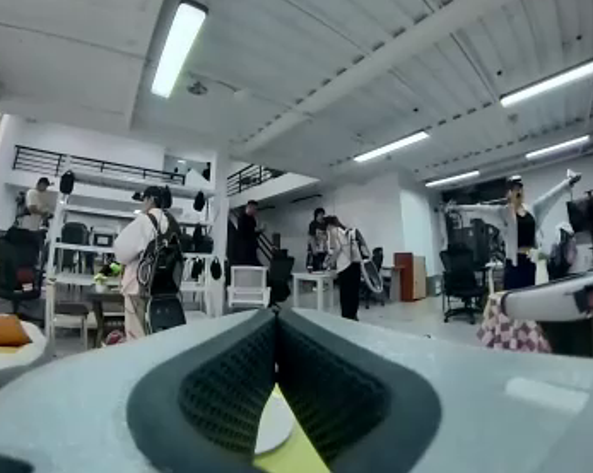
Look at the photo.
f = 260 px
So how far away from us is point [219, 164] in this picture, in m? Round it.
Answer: 3.75 m.
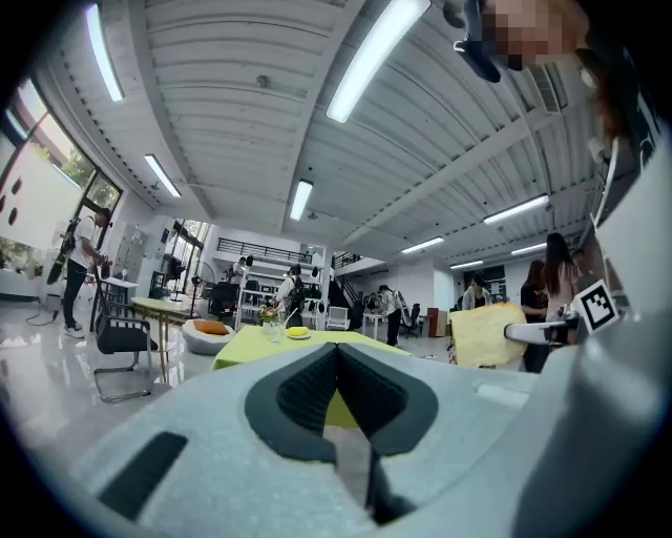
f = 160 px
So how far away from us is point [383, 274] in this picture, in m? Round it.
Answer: 6.19 m.
